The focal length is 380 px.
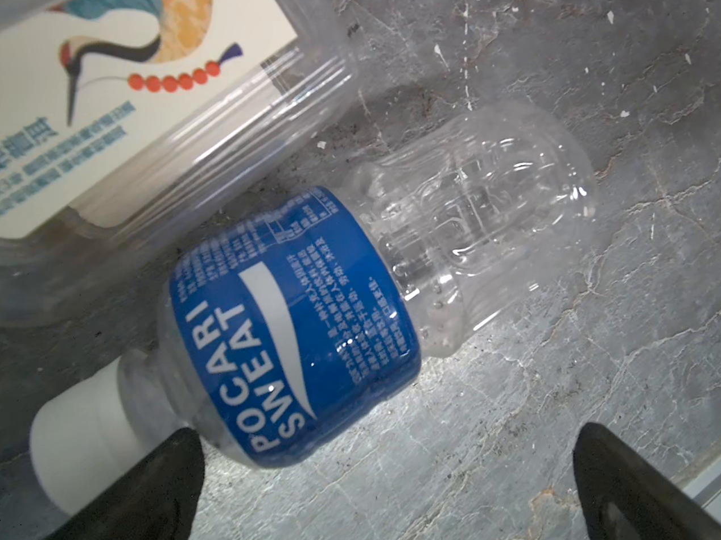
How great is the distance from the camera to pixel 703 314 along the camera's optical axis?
20.9 centimetres

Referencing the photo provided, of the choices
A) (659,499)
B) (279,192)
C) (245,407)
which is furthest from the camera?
(279,192)

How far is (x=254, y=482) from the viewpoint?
0.155 metres

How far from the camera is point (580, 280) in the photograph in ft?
0.609

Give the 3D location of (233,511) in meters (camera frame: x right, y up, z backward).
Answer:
(-0.046, -0.082, -0.154)

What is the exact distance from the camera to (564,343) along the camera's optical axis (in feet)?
0.609

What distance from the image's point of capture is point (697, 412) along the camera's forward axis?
0.212 meters

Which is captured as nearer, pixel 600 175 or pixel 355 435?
pixel 355 435

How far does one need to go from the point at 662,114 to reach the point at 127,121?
247 millimetres

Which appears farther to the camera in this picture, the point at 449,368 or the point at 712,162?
the point at 712,162

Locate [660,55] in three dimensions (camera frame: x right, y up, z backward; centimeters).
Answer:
(16.5, 11.1, -18.9)

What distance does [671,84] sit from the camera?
192mm

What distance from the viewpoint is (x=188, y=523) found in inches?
3.93

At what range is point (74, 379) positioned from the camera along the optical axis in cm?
13.8

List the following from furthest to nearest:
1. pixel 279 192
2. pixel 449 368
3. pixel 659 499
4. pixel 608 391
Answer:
1. pixel 608 391
2. pixel 449 368
3. pixel 279 192
4. pixel 659 499

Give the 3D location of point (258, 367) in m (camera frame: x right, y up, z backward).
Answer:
(-0.022, -0.019, -0.088)

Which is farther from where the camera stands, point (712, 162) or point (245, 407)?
point (712, 162)

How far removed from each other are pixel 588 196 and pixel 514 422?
0.362 ft

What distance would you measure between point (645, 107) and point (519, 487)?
7.65 inches

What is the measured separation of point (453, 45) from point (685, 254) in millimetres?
172

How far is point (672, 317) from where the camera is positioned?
203mm

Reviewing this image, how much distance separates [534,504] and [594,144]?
0.169m

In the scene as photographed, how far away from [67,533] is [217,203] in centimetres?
9.5
